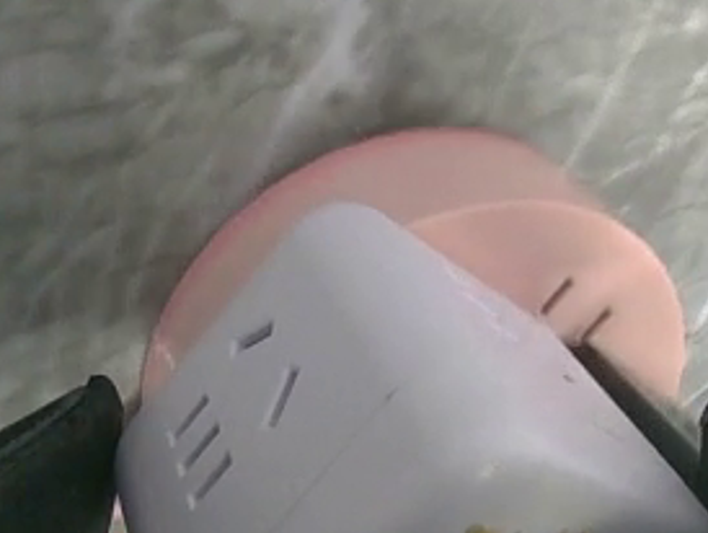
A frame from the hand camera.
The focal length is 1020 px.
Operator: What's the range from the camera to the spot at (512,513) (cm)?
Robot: The depth is 10.2 centimetres.
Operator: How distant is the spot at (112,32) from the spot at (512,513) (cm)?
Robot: It's about 9.4 centimetres.
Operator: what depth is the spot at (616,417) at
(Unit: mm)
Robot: That's 128 millimetres.
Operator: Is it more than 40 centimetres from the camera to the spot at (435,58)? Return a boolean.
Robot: false
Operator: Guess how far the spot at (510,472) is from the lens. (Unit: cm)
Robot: Looks like 10.1 centimetres.
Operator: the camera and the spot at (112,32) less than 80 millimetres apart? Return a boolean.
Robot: false
